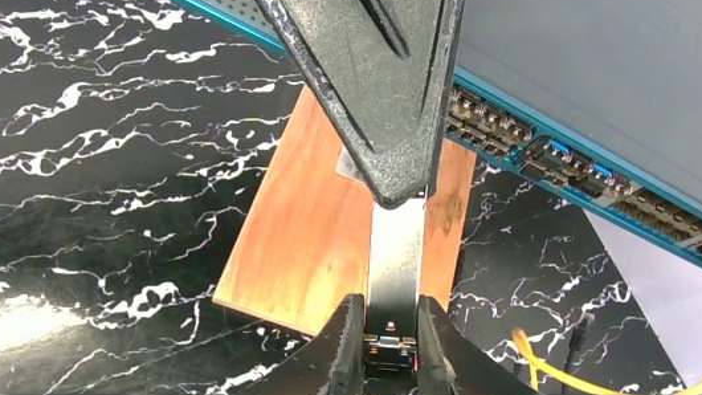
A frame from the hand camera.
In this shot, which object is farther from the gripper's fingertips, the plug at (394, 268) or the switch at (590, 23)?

the switch

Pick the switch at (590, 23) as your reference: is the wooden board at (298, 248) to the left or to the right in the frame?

left

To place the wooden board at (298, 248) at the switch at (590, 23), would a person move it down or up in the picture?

up

